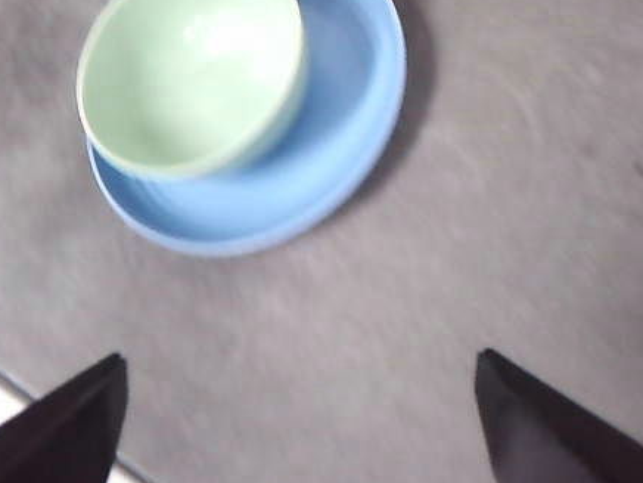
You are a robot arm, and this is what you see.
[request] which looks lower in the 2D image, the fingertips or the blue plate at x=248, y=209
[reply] The fingertips.
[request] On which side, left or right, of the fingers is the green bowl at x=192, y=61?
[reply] Left.
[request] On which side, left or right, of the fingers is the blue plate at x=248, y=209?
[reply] Left.
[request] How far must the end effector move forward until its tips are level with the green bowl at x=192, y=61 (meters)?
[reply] 0.305 m.
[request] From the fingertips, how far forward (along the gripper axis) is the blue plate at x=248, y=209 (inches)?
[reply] 9.6 in.
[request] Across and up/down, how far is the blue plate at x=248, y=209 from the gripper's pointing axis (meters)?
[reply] Left by 0.030 m / down by 0.060 m.
